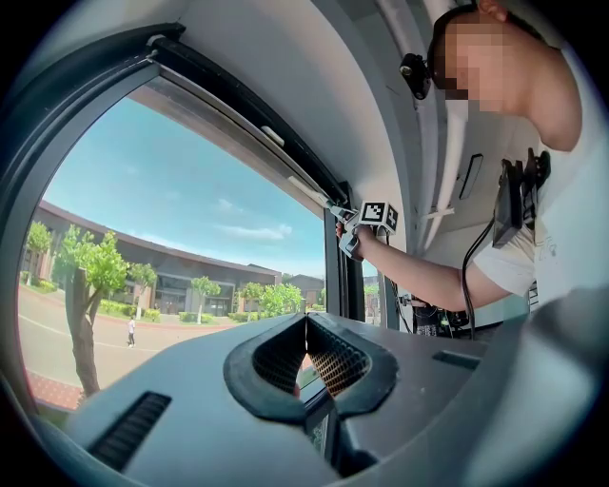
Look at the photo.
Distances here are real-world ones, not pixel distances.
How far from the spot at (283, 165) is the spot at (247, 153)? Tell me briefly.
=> Just about 5.7 inches.
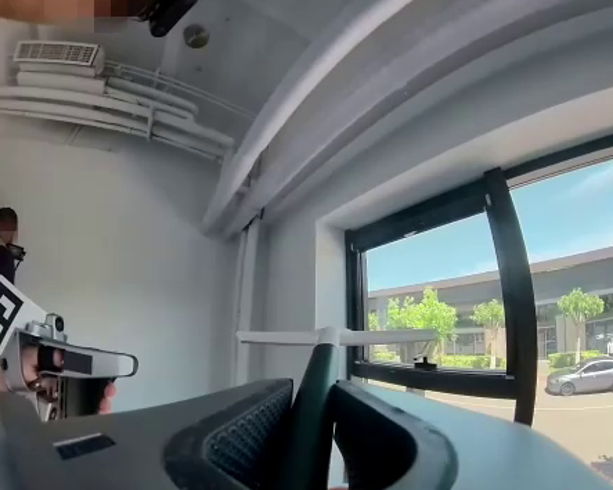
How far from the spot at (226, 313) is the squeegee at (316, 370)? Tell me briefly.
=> Just about 76.8 inches.
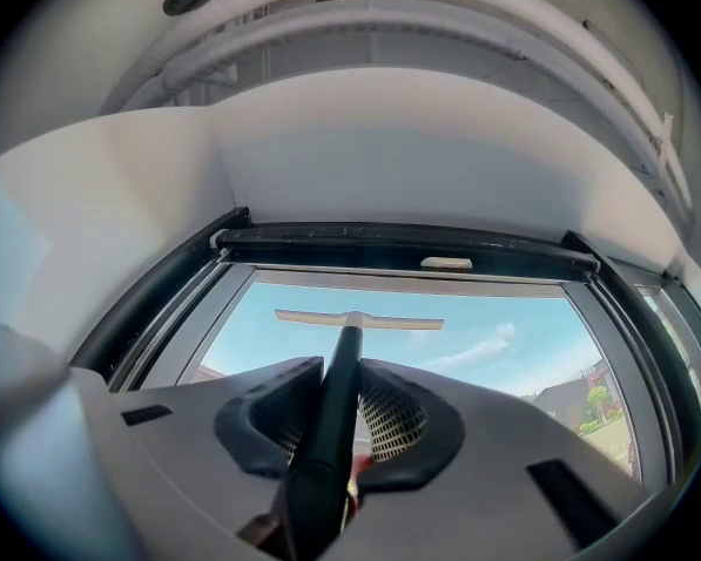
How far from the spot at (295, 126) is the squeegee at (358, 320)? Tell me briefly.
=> Just about 14.1 inches.
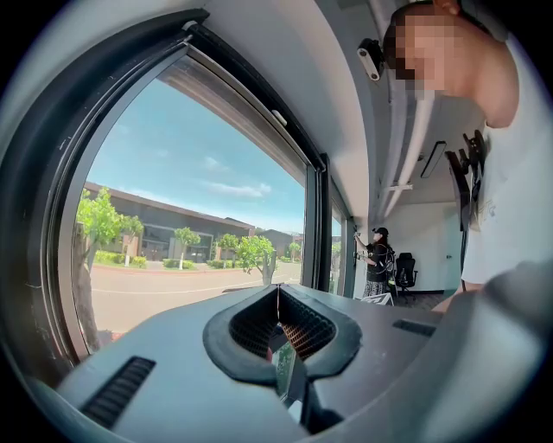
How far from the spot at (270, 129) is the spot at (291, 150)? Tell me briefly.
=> Just about 6.7 inches.
